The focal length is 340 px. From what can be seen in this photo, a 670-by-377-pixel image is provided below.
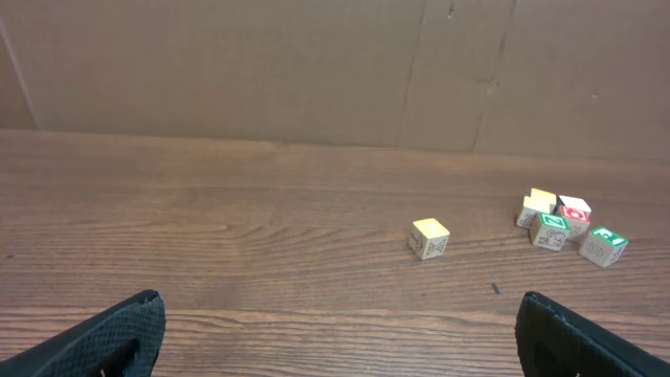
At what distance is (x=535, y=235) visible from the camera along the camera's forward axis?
405 millimetres

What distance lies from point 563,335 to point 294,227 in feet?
1.128

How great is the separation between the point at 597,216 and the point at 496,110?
0.241 m

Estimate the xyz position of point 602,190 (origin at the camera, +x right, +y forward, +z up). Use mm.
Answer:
(432, 549, -1)

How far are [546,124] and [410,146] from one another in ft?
0.842

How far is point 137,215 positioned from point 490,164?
1.810 ft

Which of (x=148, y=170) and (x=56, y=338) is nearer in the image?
(x=56, y=338)

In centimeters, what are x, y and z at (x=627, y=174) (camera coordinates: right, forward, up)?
(52.7, 61.1, 2.8)

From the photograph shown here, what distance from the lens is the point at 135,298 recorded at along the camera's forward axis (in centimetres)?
8.5

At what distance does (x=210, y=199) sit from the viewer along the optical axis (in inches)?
17.32

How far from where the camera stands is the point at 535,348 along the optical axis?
85 mm

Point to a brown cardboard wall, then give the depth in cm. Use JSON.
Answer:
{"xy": [314, 63], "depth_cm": 56.4}

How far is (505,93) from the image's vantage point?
59.9 centimetres

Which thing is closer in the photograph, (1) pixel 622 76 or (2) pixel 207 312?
(2) pixel 207 312

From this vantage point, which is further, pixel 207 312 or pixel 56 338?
pixel 207 312

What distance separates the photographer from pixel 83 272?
0.317 meters

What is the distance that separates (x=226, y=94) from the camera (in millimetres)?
587

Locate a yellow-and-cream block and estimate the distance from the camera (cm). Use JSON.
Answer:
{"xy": [429, 237], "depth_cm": 35.7}

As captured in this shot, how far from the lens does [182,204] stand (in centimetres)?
42.6
